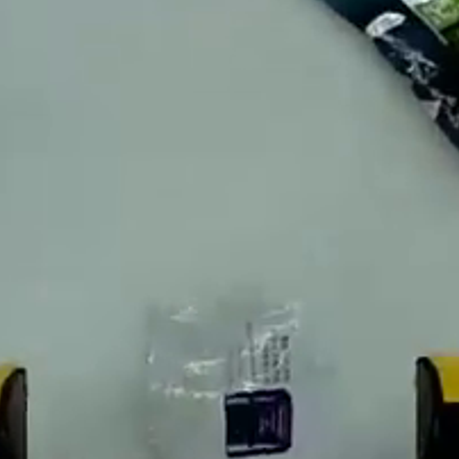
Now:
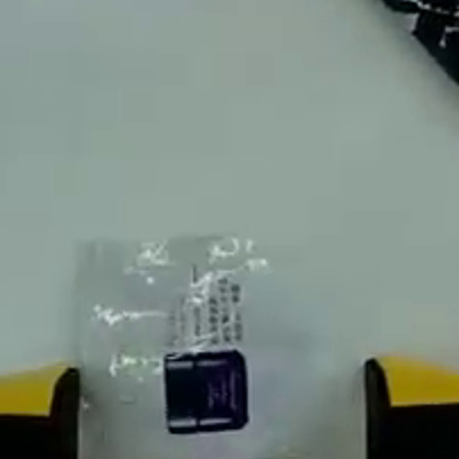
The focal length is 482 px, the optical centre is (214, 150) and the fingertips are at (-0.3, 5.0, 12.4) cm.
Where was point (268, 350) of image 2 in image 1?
[305, 383]
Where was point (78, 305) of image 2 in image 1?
[143, 347]
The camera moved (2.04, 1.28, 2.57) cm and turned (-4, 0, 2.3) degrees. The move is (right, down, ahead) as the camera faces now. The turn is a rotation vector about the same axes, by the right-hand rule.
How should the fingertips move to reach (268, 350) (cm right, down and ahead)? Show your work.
Same point in image 1: (305, 383)
Lens distortion: too large to triangulate
Estimated depth: about 12.7 cm
Right of the camera: about 1.5 cm
Down from the camera: about 5.6 cm
Offset = (right, down, depth) - fingertips = (1.5, 5.6, 12.7) - (-0.3, 5.0, 12.4) = (1.8, 0.6, 0.3) cm
Between the fingers? yes
